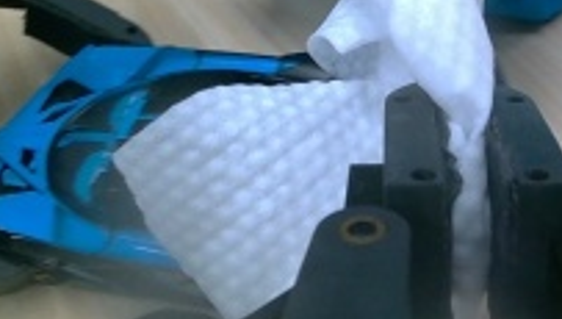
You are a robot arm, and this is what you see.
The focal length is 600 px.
1. How far into the scene is the white wipe at pixel [272, 181], counting from the camera? (Unit: cm)
9.5 cm from the camera.
2. Compute the depth difference, the spot at pixel [98, 112] minus the spot at pixel [391, 248]. (Unit: cm)
My estimate is 11.2 cm.
3. From this vantage point, how far off is the spot at pixel [530, 289]? (Unit: cm)
It's roughly 7.4 cm from the lens.
